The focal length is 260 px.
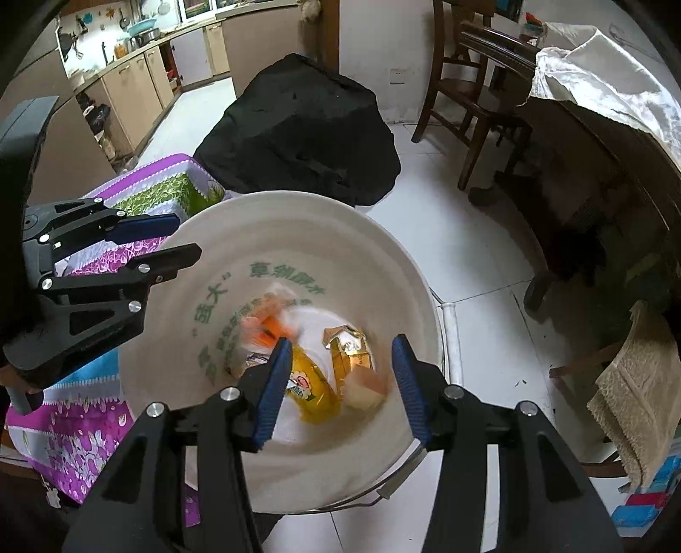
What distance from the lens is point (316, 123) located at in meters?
0.848

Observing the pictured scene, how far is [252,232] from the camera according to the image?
0.251 meters

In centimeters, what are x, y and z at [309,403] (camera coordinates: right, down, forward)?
(-4.1, 15.0, 29.4)

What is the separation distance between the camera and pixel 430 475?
546 mm

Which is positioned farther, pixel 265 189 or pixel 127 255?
pixel 265 189

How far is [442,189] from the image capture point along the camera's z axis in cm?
105.7

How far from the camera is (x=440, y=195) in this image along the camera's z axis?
3.411ft

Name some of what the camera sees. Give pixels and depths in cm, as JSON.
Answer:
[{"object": "yellow sponge", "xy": [366, 389], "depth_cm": 28.6}, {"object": "gold wrapper", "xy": [347, 349], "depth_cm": 33.4}, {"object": "yellow packet", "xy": [309, 385], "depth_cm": 29.7}, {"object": "white bucket", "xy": [396, 272], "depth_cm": 20.1}, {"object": "orange carton", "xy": [266, 326], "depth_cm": 34.9}]

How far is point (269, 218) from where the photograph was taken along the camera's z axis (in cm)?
23.9

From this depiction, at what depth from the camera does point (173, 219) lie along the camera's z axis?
160 millimetres

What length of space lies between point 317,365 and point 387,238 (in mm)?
224

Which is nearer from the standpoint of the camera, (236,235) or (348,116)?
(236,235)

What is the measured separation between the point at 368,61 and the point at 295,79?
389mm

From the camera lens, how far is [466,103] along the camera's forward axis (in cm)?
76.5

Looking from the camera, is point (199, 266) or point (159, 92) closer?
point (199, 266)

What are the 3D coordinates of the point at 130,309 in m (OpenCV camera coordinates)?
(-0.100, 0.013, 0.093)

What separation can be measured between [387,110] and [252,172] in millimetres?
883

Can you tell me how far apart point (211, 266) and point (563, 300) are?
1.181 metres
